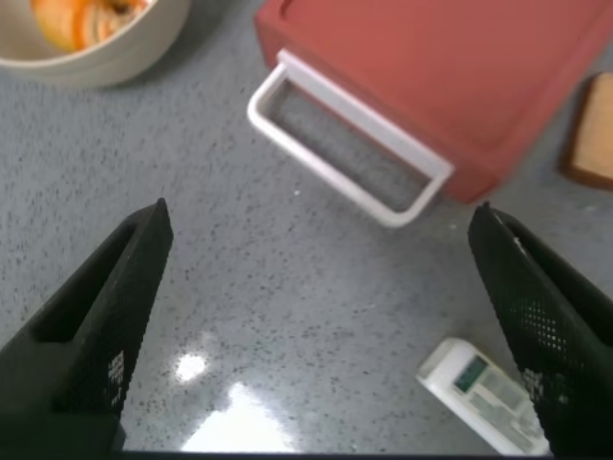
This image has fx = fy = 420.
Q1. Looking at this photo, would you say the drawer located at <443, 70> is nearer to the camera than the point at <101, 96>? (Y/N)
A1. Y.

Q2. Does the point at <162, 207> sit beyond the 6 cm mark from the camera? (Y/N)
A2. Y.

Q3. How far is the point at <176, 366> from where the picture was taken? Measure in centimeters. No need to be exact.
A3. 32 cm.

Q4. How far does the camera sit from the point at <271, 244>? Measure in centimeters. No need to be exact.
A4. 33 cm.

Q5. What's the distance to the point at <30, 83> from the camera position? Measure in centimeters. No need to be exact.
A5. 37 cm.

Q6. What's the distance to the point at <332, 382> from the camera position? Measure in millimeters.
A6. 313 mm.

